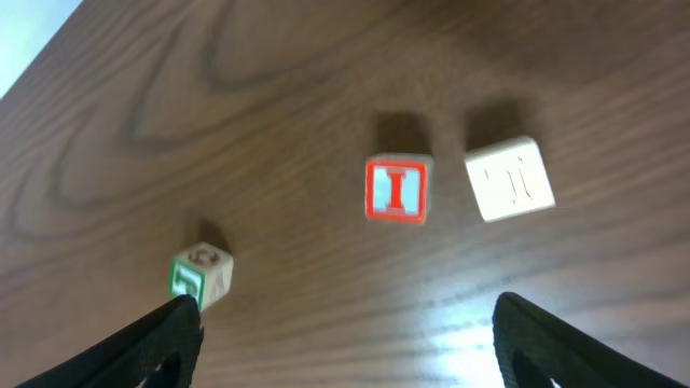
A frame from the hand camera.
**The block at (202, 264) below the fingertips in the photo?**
no

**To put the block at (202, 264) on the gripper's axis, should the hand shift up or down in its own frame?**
down

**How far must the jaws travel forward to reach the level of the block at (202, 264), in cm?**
12.2 centimeters

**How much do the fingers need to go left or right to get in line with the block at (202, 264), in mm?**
95 millimeters to the left

